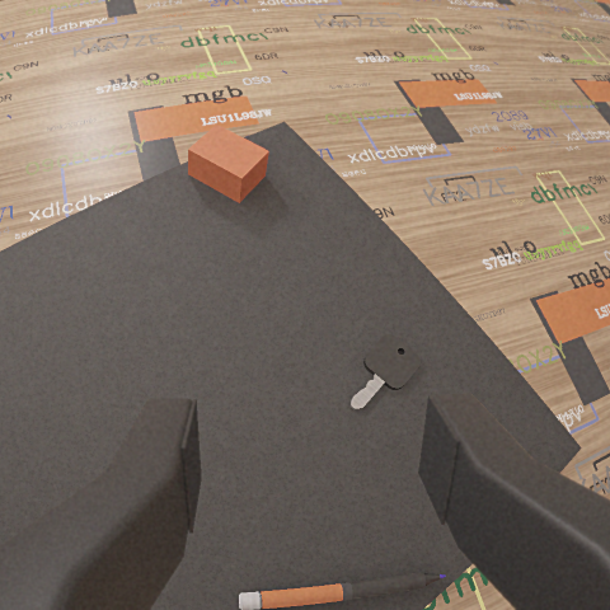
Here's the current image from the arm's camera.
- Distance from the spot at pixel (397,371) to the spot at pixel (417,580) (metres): 0.106
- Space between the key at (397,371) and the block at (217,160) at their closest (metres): 0.116
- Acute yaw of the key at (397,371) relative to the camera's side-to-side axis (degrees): 50
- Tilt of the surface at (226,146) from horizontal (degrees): 0
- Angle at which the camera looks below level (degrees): 59
